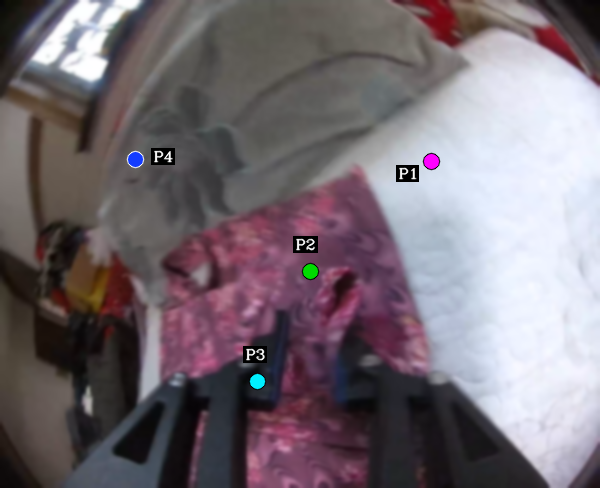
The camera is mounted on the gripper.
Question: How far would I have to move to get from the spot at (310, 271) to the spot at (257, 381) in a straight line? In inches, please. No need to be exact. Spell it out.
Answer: four inches

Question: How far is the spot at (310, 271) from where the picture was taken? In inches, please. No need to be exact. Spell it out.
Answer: six inches

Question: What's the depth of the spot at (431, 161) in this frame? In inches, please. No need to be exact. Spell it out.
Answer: five inches

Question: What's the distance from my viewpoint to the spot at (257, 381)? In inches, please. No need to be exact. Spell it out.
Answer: three inches

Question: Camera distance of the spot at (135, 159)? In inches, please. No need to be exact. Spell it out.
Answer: nine inches

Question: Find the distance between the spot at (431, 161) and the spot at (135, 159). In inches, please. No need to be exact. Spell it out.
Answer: thirteen inches

